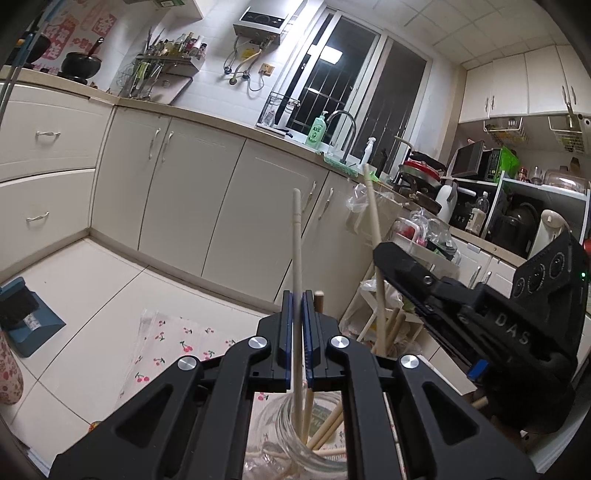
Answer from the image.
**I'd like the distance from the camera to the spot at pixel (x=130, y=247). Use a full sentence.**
The spot at pixel (x=130, y=247) is at a depth of 94.9 centimeters.

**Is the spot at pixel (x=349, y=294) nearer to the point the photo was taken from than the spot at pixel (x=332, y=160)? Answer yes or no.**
No.

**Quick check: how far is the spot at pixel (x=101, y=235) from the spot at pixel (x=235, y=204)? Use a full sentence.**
As the crow flies, the spot at pixel (x=101, y=235) to the spot at pixel (x=235, y=204) is 81.5 centimeters.

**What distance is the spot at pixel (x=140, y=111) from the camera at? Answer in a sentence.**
The distance between the camera and the spot at pixel (x=140, y=111) comes out to 75.1 centimeters.

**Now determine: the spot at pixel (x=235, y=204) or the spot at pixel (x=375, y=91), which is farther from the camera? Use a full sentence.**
Of the pair the spot at pixel (x=235, y=204) and the spot at pixel (x=375, y=91), the one farther out is the spot at pixel (x=375, y=91).

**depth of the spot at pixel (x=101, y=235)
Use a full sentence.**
Relative to the camera, the spot at pixel (x=101, y=235) sits at a depth of 91.2 centimeters.

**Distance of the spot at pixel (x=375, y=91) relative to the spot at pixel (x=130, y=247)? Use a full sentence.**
The Euclidean distance from the spot at pixel (x=130, y=247) to the spot at pixel (x=375, y=91) measures 193.1 centimeters.

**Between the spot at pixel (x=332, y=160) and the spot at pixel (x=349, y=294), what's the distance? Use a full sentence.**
In the real scene, the spot at pixel (x=332, y=160) and the spot at pixel (x=349, y=294) are separated by 62.6 centimeters, point to point.

